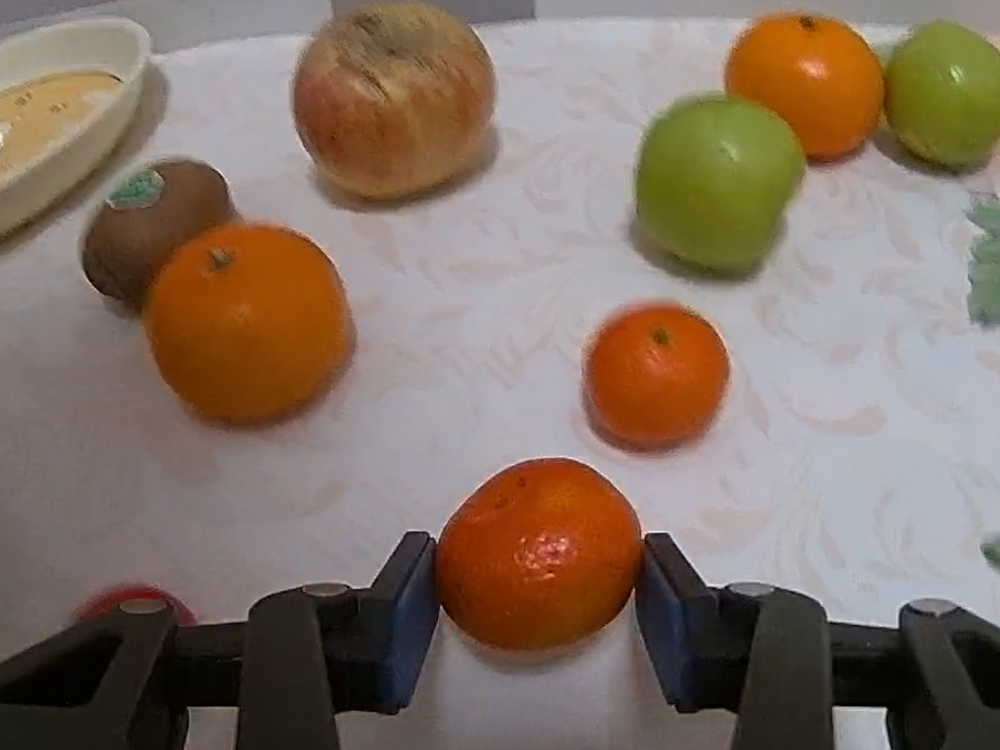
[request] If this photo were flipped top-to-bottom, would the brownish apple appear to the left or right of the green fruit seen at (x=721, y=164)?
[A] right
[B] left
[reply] [B] left
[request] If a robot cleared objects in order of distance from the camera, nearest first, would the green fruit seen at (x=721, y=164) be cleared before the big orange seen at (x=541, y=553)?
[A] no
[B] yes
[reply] [A] no
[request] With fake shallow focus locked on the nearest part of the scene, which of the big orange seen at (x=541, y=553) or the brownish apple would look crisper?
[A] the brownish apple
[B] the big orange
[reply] [B] the big orange
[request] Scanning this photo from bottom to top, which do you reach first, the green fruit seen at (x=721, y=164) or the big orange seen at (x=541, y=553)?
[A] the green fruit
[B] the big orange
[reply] [B] the big orange
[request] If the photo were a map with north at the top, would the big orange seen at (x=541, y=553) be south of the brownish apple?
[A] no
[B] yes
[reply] [B] yes
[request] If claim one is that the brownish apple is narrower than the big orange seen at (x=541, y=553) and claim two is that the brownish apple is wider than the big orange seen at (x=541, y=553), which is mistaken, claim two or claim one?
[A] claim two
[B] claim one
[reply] [B] claim one
